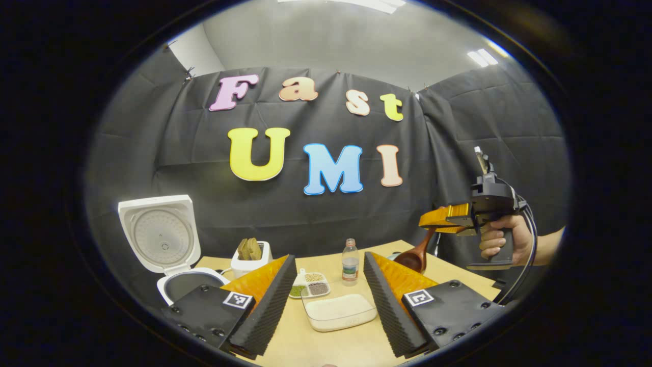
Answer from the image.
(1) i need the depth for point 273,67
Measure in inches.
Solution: ~32.1 inches
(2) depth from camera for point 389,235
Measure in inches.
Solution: ~40.6 inches
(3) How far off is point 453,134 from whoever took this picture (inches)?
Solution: ~33.6 inches
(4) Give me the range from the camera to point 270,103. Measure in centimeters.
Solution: ~83.1 centimeters
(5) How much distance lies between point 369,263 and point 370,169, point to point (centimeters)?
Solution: ~92.7 centimeters
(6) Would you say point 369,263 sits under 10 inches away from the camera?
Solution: yes
